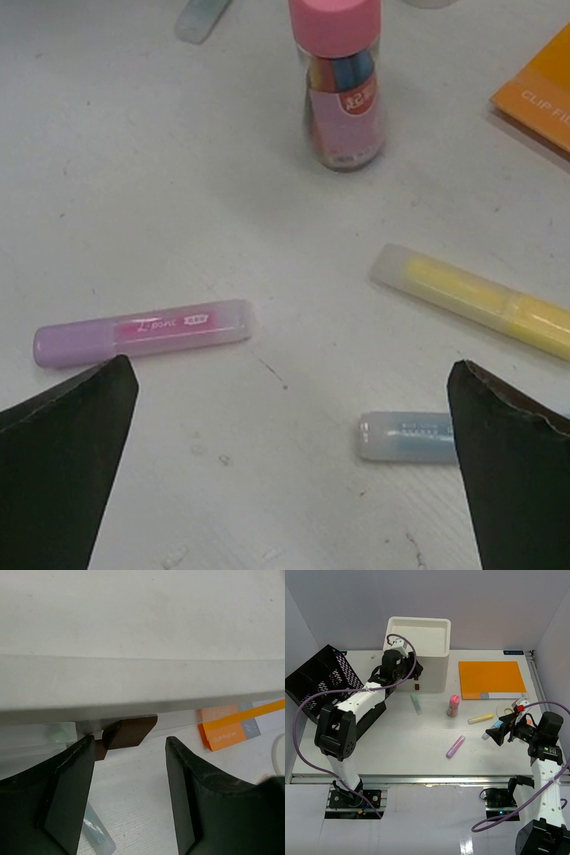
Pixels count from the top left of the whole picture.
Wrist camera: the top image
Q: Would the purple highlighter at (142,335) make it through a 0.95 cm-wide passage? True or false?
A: false
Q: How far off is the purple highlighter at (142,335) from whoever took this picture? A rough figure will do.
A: The purple highlighter at (142,335) sits about 32 cm away.
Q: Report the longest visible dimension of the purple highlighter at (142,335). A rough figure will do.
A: I'd put the purple highlighter at (142,335) at 12 cm.
